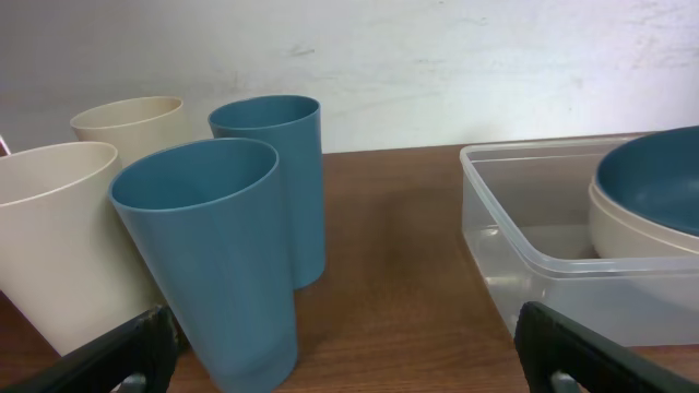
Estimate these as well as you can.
[request] find the forward offset of the blue bowl @ x=649, y=168 from the fingertips along the approach axis
No need to be exact. Write numbers in words.
[reply] Twenty-seven centimetres.
[request] Is the container @ x=629, y=296 leftward or rightward of the gripper?
[reply] Right.
[request] Before grasping the cup @ x=76, y=283, does the gripper need to go left?
[reply] Yes.
[request] To center the gripper on the blue bowl @ x=649, y=168, go left or right?
[reply] Right.
[request] How far is the container @ x=629, y=296 in front of your fingers, counting only the gripper's forward direction? No need to be exact. Write numbers in words.
[reply] Eleven centimetres.
